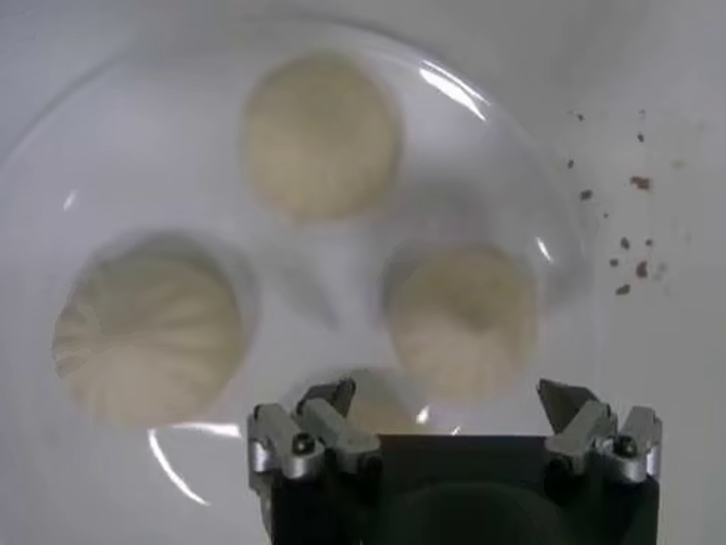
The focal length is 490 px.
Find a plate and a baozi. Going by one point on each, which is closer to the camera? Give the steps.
Plate: at (34, 163), depth ~ 22.3 cm
Baozi: at (461, 316), depth ~ 28.0 cm
Depths: 22.3 < 28.0
Answer: plate
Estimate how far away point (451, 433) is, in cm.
27.6
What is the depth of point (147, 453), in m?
0.25
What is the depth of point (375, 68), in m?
0.26
